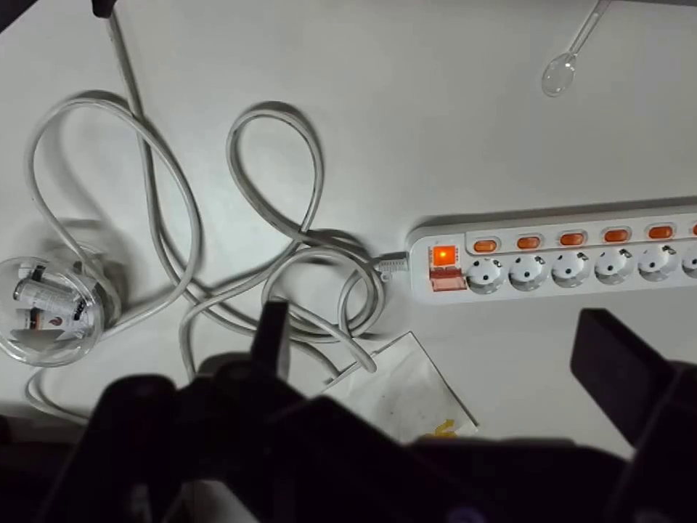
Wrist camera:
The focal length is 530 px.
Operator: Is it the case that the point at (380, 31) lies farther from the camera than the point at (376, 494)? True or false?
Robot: True.
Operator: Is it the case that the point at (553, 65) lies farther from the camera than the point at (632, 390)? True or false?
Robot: True.
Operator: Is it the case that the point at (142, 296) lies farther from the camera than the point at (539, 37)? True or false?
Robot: True.
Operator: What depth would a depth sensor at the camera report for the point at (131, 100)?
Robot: Approx. 507 mm.
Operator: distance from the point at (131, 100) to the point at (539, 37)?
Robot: Approx. 388 mm.
